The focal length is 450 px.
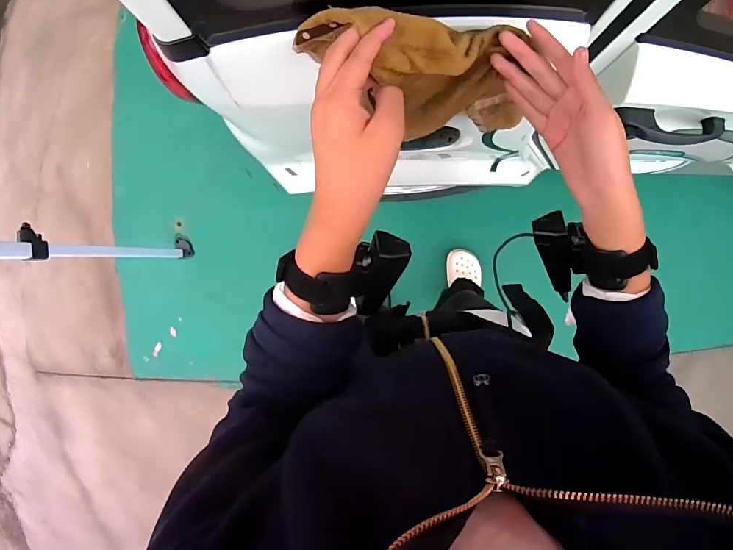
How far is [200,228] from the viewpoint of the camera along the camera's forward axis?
1457 mm

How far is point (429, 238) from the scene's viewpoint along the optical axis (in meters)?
1.36

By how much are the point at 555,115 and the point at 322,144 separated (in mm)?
197

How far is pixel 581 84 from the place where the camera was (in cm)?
28.9

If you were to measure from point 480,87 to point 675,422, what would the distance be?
1.099 feet

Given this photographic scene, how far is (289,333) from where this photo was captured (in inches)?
13.50

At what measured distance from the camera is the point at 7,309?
5.287 feet

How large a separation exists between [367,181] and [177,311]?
1.40 metres

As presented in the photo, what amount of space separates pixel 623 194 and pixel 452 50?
0.17 meters

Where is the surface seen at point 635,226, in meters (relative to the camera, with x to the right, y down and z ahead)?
(0.214, -0.039, 0.313)

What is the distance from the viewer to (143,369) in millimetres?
1531

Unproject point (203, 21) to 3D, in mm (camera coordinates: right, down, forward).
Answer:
(-136, -218, 326)

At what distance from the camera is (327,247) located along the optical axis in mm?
325

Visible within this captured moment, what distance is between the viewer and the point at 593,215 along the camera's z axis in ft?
1.08

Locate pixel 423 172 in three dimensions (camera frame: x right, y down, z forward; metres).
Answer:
(0.131, -0.233, 1.004)

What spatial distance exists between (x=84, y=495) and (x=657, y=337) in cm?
221.1

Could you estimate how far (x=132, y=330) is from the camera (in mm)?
1517
